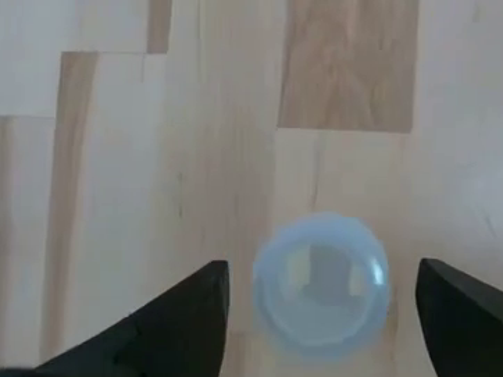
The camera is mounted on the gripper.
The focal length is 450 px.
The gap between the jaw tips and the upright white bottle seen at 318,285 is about 13mm.
